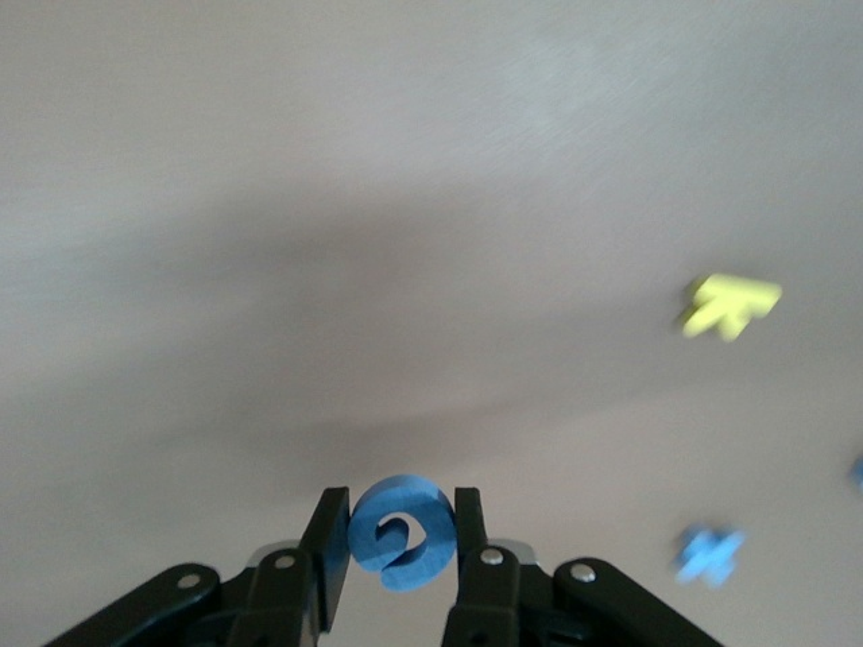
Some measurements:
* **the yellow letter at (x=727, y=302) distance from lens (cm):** 21.4
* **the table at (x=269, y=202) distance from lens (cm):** 20.6
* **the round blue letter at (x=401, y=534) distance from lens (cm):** 15.9
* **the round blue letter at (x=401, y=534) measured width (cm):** 3.4
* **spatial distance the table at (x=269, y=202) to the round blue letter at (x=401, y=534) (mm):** 134
